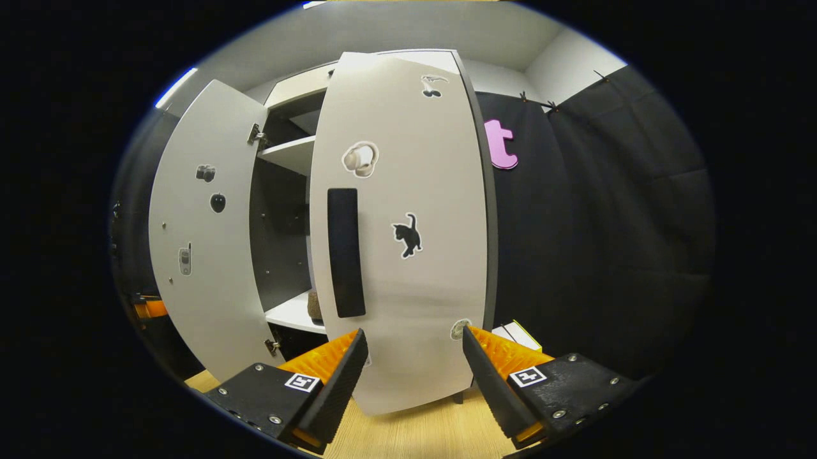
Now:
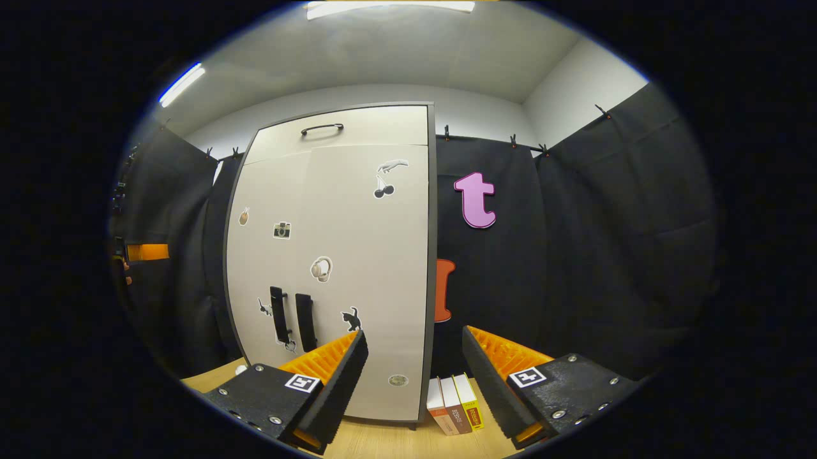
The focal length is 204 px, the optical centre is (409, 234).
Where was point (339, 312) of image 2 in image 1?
[390, 225]
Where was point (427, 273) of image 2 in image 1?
[487, 176]
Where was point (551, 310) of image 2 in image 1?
[580, 258]
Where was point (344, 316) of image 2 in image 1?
[398, 231]
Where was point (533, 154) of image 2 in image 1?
[544, 109]
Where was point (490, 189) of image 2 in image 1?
[509, 134]
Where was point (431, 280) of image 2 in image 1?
[492, 185]
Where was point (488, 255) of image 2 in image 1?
[516, 197]
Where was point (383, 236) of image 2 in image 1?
[435, 136]
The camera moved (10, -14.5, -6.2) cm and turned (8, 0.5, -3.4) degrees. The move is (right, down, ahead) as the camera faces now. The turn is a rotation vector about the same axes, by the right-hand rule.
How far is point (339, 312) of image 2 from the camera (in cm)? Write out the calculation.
Match in image 1: (390, 225)
Lens distortion: too large to triangulate
Estimated depth ≈ 35.7 cm
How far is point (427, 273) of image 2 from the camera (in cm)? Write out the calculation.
Match in image 1: (487, 176)
Lens distortion: too large to triangulate
Estimated depth ≈ 39.2 cm
